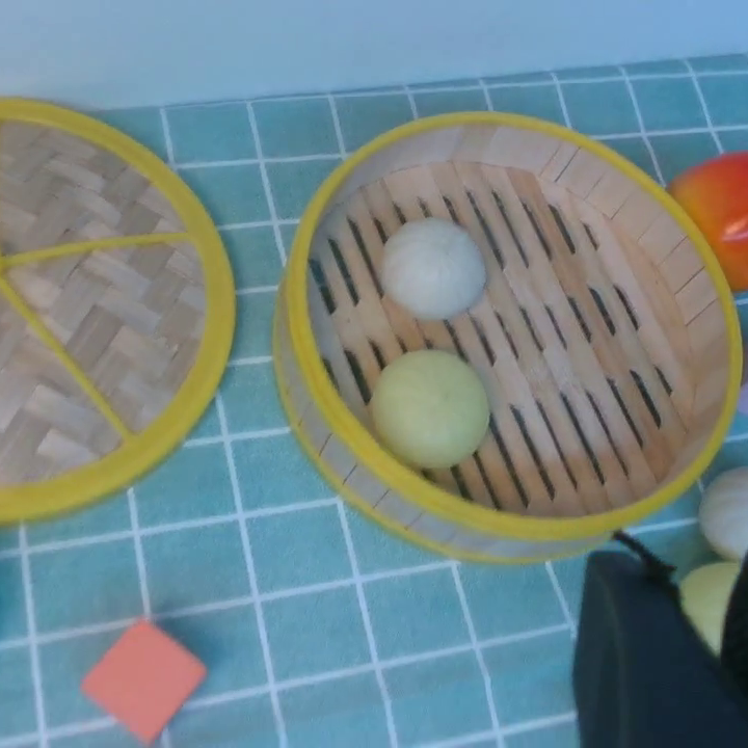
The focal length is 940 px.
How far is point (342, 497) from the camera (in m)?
0.45
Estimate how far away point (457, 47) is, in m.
0.54
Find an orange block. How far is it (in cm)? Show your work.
Position in the image: (148, 673)
Edges: (109, 649), (179, 707)
Span in pixels = √((179 - 109)² + (707 - 649)²) = 91 px
True span ≈ 3.6 cm
Depth = focal length · true span / span in pixels = 940 · 3.6 / 91 = 37.2 cm
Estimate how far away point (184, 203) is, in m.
0.48
